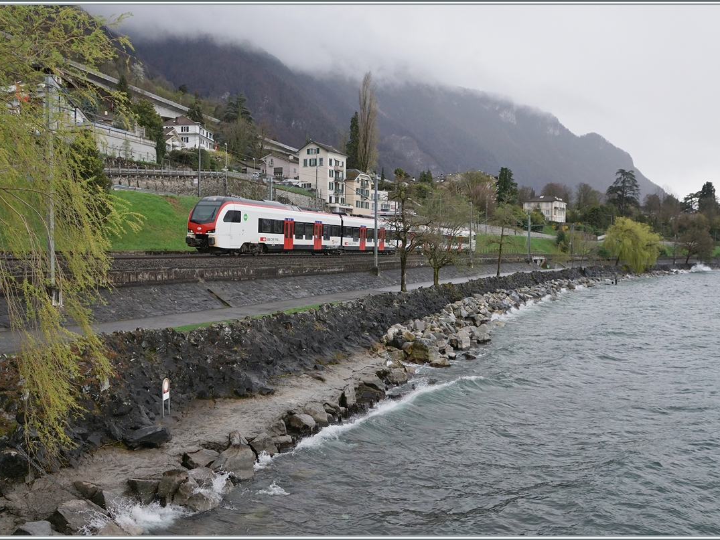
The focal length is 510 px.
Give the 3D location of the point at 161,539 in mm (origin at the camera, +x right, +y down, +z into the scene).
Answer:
(-2630, 3575, 6733)

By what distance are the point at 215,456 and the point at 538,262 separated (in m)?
66.0

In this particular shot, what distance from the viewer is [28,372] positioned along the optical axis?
5482 millimetres

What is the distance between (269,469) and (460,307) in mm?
20846

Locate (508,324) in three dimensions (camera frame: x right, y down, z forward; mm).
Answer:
(8283, 3057, 28686)

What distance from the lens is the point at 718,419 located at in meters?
13.6

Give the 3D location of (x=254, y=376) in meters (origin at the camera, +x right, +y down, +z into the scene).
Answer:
(-2.72, 2.76, 13.13)

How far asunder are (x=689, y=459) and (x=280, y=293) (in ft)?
52.8

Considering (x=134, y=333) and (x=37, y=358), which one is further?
(x=134, y=333)

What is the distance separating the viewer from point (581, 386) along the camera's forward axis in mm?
16435

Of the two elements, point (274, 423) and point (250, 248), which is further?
point (250, 248)

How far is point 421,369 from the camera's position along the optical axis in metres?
17.6

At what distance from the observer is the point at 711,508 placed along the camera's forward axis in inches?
359

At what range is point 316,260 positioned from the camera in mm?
28253

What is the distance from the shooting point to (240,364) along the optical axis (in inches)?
523

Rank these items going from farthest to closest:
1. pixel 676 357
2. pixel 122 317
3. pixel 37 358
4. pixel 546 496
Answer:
pixel 676 357 → pixel 122 317 → pixel 546 496 → pixel 37 358

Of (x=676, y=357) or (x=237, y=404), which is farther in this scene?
(x=676, y=357)

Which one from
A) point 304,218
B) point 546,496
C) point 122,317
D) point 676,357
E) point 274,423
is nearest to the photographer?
point 546,496

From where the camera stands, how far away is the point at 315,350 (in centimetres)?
1655

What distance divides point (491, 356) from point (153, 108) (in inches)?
2988

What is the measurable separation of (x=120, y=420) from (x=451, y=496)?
6.11 m

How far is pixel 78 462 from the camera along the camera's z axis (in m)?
8.17

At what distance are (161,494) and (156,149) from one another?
222 ft
